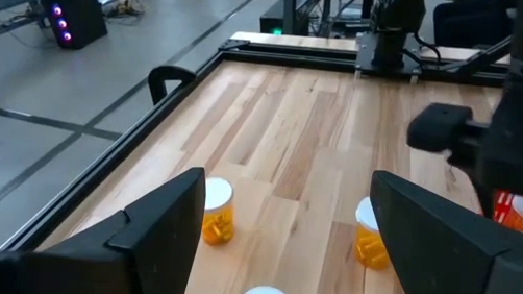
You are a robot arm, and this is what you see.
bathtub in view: NO.
